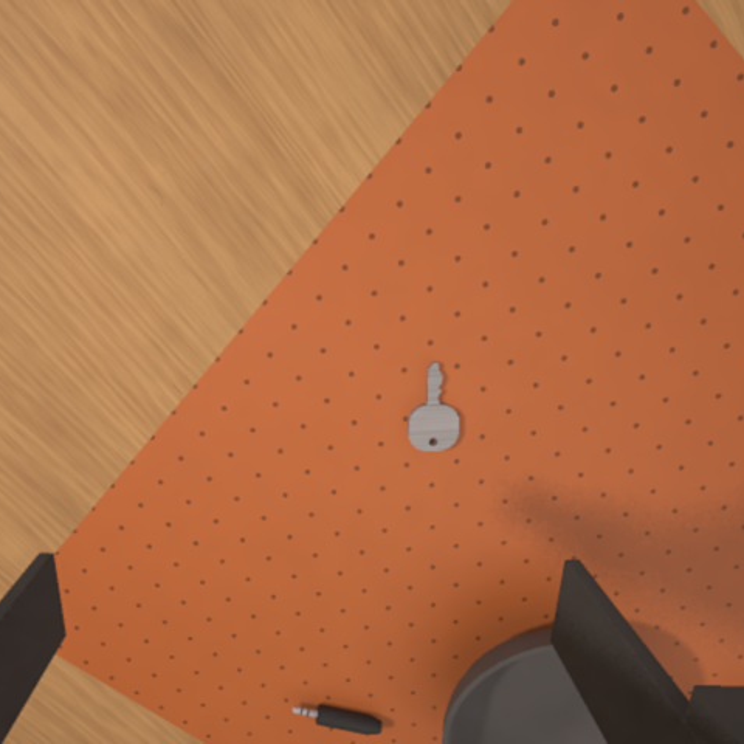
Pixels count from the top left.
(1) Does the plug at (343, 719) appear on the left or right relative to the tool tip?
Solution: right
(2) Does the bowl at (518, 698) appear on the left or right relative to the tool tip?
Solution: right
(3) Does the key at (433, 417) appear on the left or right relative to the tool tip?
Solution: right
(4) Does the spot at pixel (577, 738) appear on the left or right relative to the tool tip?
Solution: right
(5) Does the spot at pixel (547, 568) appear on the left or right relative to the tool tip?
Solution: right
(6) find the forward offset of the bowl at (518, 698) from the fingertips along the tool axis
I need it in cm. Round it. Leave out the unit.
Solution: 13
